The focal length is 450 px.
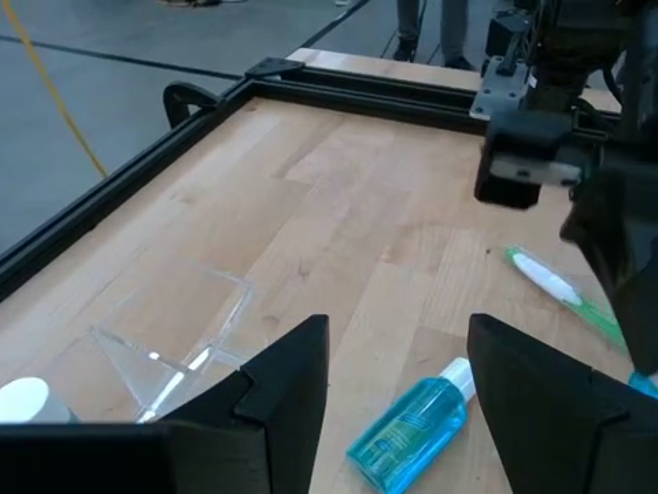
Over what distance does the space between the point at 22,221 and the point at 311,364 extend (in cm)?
204.5

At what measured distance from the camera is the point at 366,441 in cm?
23.8

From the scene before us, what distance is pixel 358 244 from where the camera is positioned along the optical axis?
372 mm

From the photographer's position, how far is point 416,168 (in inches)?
17.71

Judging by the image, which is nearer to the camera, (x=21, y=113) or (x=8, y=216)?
(x=8, y=216)

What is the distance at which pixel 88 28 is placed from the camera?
11.076 ft

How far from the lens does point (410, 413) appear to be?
0.794ft

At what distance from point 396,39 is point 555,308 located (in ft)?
10.09

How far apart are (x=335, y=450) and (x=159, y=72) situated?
2.96m

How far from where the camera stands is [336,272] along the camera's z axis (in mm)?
349

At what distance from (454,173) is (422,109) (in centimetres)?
10.9

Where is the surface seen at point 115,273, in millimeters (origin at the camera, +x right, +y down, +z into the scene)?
(-168, 21, 361)

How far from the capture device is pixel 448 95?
52.7 centimetres

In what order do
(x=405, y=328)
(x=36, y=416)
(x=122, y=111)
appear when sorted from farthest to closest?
(x=122, y=111) > (x=405, y=328) > (x=36, y=416)

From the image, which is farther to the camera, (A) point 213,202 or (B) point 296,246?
(A) point 213,202

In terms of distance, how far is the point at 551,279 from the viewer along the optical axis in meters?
0.32

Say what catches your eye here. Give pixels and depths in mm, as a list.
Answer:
- toothbrushing station [174, 342]: 310 mm

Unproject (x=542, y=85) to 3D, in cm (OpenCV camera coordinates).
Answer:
(22.5, -17.0, 45.4)
